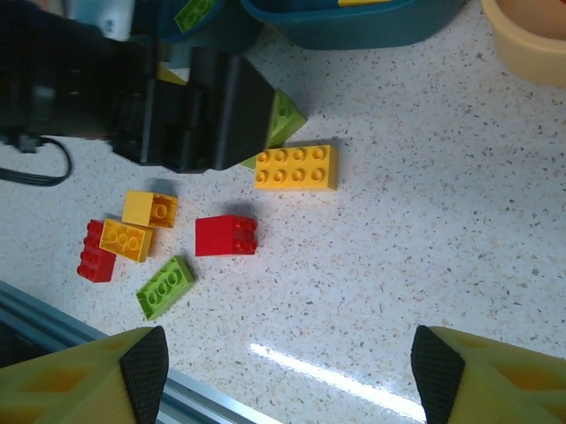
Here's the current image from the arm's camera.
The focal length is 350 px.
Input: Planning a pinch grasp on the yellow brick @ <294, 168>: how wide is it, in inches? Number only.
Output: 1.3
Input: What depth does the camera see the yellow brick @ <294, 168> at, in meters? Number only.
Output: 0.265
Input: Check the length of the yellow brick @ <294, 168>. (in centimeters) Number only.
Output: 6.6
